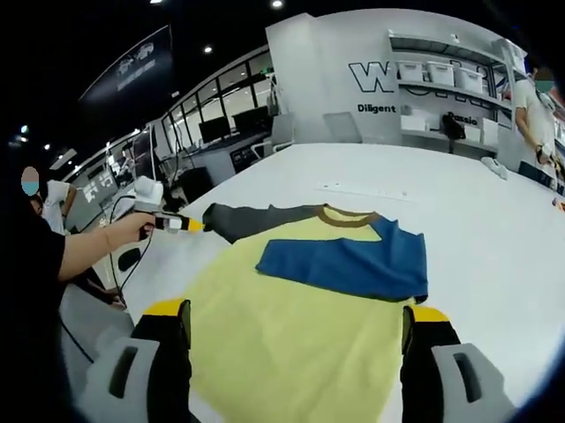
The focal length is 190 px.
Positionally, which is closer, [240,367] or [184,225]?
[240,367]

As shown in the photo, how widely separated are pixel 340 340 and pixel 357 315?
0.133 feet

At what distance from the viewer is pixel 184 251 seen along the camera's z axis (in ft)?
1.297

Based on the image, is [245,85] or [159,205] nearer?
[159,205]

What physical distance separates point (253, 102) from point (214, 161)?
1976mm

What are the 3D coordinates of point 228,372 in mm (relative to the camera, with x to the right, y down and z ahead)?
(-81, 190, 164)

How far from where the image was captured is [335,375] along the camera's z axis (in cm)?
14.9

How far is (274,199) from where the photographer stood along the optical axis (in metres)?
0.529

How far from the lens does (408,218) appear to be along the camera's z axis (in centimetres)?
34.5

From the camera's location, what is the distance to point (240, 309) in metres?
0.248

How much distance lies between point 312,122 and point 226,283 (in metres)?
2.658

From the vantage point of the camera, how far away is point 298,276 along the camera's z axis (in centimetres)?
28.3

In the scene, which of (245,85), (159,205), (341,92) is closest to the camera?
(159,205)

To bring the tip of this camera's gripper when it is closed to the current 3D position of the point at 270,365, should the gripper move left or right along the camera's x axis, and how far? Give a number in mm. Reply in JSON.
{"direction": "left", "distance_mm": 38}

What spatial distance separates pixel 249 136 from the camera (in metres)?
2.344

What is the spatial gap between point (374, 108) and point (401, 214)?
7.836 feet

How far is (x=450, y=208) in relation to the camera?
1.107 feet

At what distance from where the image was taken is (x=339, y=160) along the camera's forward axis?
2.377 feet

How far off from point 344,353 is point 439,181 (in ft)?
1.872

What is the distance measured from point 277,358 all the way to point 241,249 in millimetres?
229

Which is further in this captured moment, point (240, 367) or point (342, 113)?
point (342, 113)

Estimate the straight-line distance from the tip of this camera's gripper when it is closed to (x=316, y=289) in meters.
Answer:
0.140

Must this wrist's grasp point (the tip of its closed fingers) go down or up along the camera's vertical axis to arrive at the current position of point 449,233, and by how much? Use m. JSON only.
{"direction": "up", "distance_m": 0.028}

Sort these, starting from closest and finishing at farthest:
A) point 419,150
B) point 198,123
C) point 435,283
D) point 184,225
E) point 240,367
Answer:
1. point 240,367
2. point 435,283
3. point 184,225
4. point 419,150
5. point 198,123

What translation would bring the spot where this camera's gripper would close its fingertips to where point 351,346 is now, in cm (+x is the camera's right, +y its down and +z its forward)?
(5.8, 9.4, 4.7)

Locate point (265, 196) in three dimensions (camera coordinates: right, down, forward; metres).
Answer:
(-0.085, -0.075, 0.563)

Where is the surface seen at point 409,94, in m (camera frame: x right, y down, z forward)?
(1.488, -1.617, 1.628)
